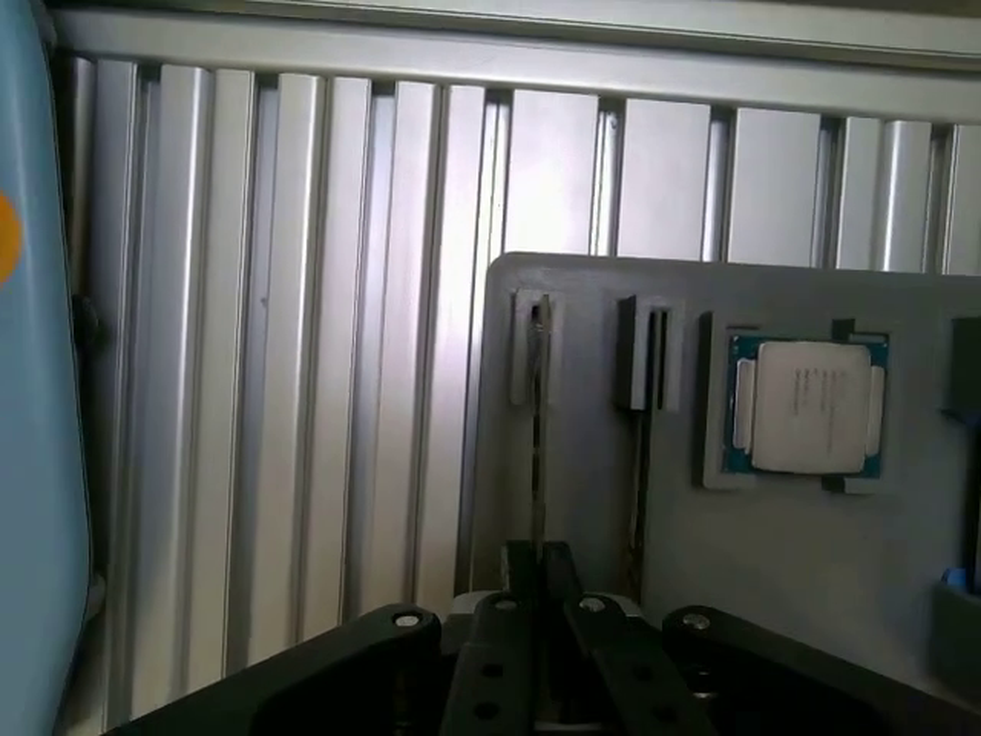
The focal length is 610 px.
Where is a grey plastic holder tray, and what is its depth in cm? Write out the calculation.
Position in the image: (833, 568)
Edge pixels: (479, 441), (964, 485)
Apparent span = √((964 − 479)² + (485 − 441)²) = 487 px
Actual span ≈ 17.0 cm
Distance = focal length × actual span ÷ apparent span = 610 × 17.0 ÷ 487 = 21.3 cm
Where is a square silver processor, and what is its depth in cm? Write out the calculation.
Position in the image: (808, 397)
Edge pixels: (734, 403), (881, 412)
Apparent span = √((881 − 734)² + (412 − 403)²) = 147 px
Actual span ≈ 4.9 cm
Distance = focal length × actual span ÷ apparent span = 610 × 4.9 ÷ 147 = 20.3 cm
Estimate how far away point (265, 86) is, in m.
0.210
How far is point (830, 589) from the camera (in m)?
0.208
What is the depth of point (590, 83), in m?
0.210
